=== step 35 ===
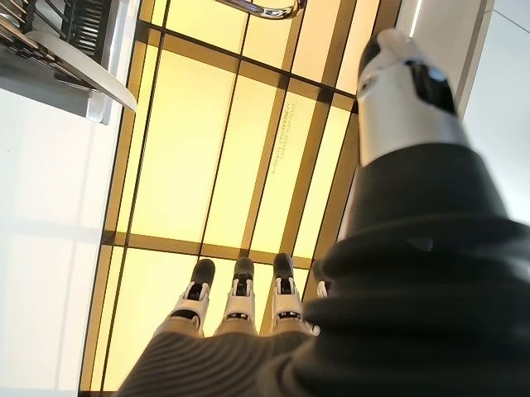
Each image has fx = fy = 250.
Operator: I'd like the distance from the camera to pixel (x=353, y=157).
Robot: 90.3 centimeters
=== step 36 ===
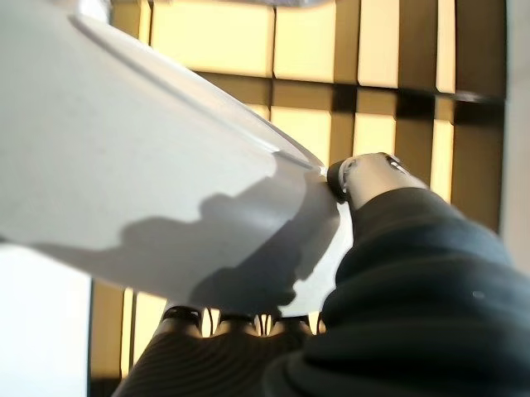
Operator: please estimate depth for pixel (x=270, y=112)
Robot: 54.2 centimeters
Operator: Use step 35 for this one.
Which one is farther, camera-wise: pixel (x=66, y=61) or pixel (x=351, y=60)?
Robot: pixel (x=351, y=60)
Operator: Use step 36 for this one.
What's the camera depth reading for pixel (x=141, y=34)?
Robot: 47.9 centimeters
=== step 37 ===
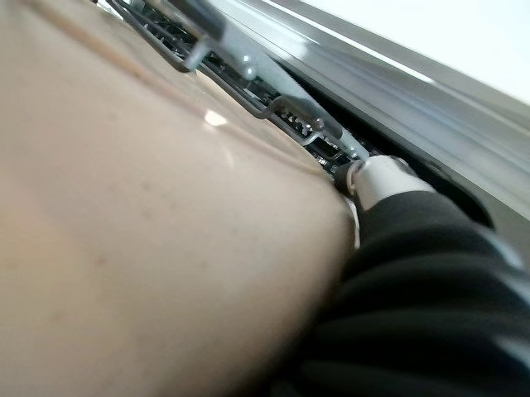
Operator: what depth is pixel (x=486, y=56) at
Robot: 10.9 centimeters
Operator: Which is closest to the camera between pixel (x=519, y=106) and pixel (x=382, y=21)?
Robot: pixel (x=519, y=106)
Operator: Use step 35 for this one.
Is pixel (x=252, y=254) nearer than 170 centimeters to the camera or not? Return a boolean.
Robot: true
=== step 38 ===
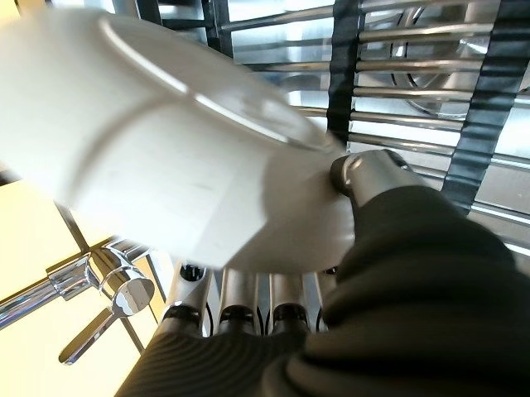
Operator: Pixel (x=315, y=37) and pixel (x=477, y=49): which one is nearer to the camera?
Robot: pixel (x=477, y=49)
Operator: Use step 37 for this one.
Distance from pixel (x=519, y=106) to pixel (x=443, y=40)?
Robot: 4.5 centimeters
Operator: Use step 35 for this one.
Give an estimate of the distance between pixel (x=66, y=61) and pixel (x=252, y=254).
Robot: 69.4 centimeters
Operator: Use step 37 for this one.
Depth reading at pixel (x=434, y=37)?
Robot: 12.1 centimeters
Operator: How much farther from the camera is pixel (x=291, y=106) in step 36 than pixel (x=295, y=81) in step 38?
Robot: 31.4 centimeters
